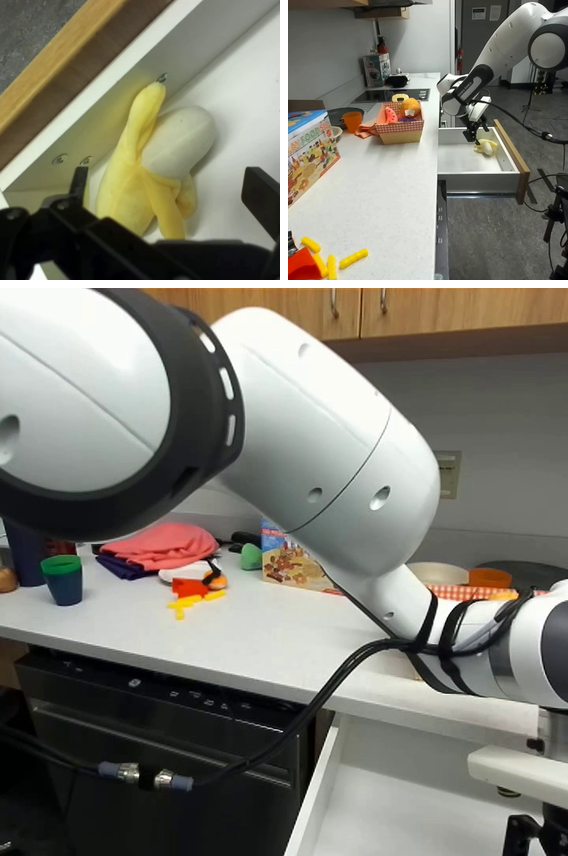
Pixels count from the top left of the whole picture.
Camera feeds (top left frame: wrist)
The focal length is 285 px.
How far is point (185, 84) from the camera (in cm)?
24.4
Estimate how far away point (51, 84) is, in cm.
15.9
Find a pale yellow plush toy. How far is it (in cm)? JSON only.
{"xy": [128, 187], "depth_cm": 20.4}
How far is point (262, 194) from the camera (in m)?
0.14
